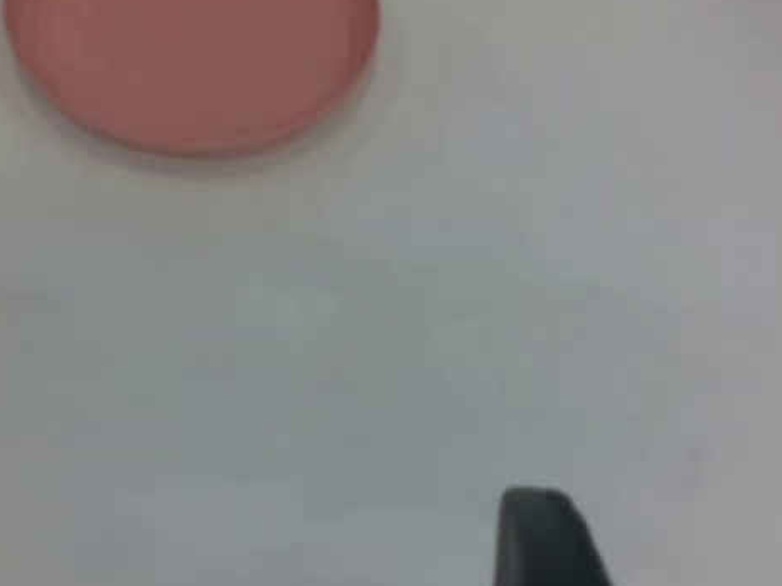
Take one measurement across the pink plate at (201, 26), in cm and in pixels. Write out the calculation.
Real span ≈ 20.3 cm
Edges: (7, 25), (378, 25)
Apparent span = 378 - 7 = 371 px
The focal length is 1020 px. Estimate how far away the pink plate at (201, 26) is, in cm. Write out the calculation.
Depth = focal length * real span / apparent span = 1020 * 20.3 / 371 = 55.8 cm
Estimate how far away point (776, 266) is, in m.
0.530
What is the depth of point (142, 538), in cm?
43.3
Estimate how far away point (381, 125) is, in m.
0.558
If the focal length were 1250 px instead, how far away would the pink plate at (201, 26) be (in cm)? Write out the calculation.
Depth = focal length * real span / apparent span = 1250 * 20.3 / 371 = 68.4 cm
